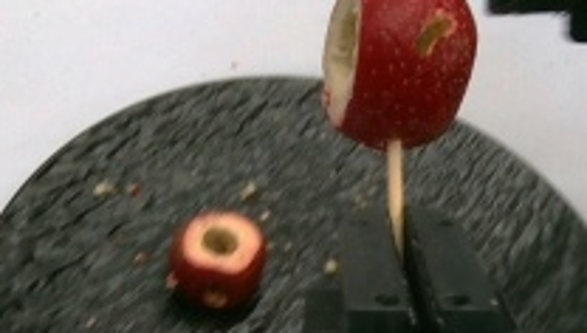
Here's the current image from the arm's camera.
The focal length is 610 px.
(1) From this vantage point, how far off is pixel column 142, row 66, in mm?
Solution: Approximately 294 mm.
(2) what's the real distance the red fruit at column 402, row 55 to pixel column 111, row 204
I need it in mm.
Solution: Around 149 mm.
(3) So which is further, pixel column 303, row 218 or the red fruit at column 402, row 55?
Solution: Pixel column 303, row 218 is further.
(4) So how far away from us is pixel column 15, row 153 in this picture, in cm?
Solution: About 24.5 cm.
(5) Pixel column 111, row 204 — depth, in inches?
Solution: Somewhere near 8.3 in.
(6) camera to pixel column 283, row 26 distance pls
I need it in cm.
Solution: It's roughly 33.3 cm from the lens.
